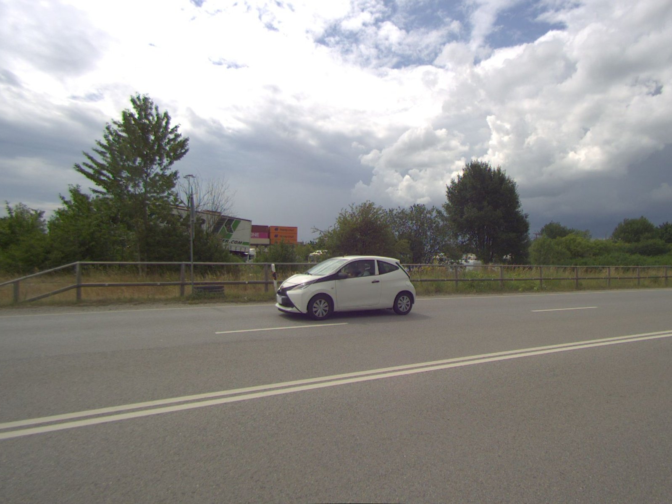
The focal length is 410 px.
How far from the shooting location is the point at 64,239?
24.2m

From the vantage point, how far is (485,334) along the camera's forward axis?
753 cm

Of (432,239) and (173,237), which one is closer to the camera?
(173,237)

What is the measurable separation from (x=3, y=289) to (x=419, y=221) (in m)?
21.9

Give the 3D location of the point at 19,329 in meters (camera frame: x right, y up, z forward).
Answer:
(-5.64, -1.34, 7.73)

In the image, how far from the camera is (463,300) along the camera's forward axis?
13138mm

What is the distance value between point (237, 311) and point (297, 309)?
4.79 ft

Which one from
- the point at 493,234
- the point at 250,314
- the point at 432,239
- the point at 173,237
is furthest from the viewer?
the point at 493,234

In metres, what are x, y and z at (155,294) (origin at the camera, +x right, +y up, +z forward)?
(-5.12, -1.17, 12.07)

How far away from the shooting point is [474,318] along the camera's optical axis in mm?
9434

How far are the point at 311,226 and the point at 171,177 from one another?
8855mm

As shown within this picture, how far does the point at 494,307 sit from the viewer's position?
11.5 m

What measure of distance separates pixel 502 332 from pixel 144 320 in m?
7.24

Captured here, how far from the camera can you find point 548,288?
58.8 feet

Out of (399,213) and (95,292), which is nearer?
(95,292)

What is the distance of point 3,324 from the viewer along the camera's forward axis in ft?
26.8

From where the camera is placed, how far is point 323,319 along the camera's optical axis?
9.13m

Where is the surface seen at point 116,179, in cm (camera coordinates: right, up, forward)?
(-1073, 342, 2098)

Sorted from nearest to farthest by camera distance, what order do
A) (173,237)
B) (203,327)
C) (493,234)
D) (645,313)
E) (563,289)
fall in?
(203,327)
(645,313)
(563,289)
(173,237)
(493,234)

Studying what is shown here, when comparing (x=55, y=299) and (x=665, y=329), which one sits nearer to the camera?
(x=665, y=329)

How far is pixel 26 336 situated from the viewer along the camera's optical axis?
23.5 feet

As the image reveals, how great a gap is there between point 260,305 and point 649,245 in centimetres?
6829

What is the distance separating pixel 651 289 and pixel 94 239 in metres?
30.4
